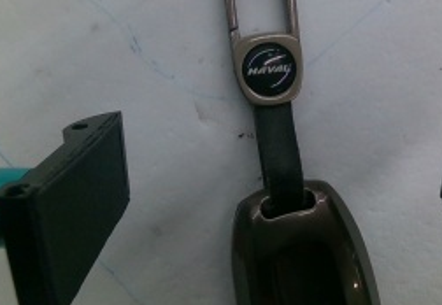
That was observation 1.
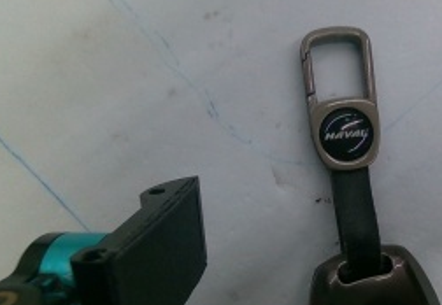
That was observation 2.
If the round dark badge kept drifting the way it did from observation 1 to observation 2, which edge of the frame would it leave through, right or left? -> right
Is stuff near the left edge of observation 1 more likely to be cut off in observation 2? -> no
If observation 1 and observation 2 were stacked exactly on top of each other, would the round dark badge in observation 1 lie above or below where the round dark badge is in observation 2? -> above
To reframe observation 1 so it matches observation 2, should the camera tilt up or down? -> up
